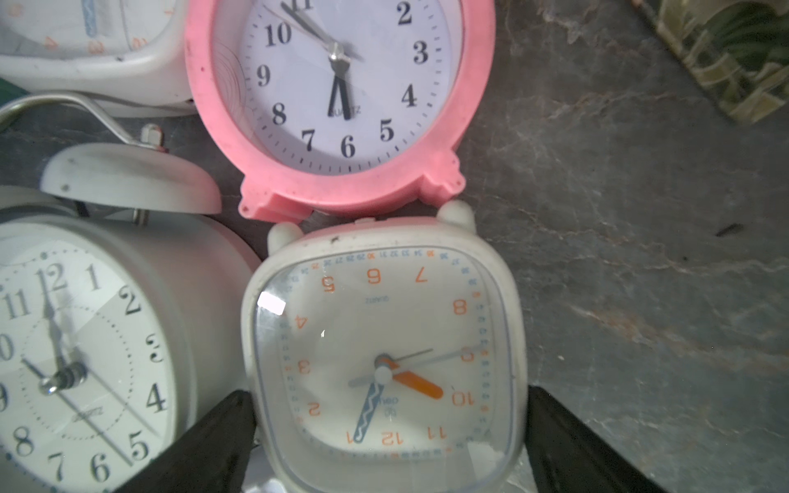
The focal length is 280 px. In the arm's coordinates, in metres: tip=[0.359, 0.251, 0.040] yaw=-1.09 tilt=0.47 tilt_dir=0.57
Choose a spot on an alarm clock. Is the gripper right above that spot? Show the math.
Alarm clock: pixel (97, 295)
Where the gripper would land: (391, 360)
Error right in the image ≈ -0.100 m
Error up in the image ≈ 0.034 m
Image right, in the arm's axes = (cos(yaw), sin(yaw)) = (cos(-1.09), sin(-1.09)) = (0.462, -0.887)
Image up, in the arm's axes = (-sin(yaw), cos(yaw)) = (0.887, 0.462)
Move = error right × image right + error up × image up = -0.100 × (0.462, -0.887) + 0.034 × (0.887, 0.462) = (-0.016, 0.104) m
Target = tip + move = (0.359, 0.251) + (-0.016, 0.104) = (0.343, 0.355) m
Distance to move = √((-0.016)² + 0.104²) = 0.105 m
Lined up (within 0.02 m)? 0.105 ≥ 0.02, so no
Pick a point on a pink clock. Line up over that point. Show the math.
Pink clock: pixel (338, 89)
Where the gripper would land: (391, 360)
Error right in the image ≈ -0.020 m
Error up in the image ≈ 0.105 m
Image right, in the arm's axes = (cos(yaw), sin(yaw)) = (cos(-1.09), sin(-1.09)) = (0.462, -0.887)
Image up, in the arm's axes = (-sin(yaw), cos(yaw)) = (0.887, 0.462)
Move = error right × image right + error up × image up = -0.020 × (0.462, -0.887) + 0.105 × (0.887, 0.462) = (0.084, 0.066) m
Target = tip + move = (0.359, 0.251) + (0.084, 0.066) = (0.443, 0.317) m
Distance to move = √(0.084² + 0.066²) = 0.107 m
Lined up already (within 0.02 m)? 0.107 ≥ 0.02, so no
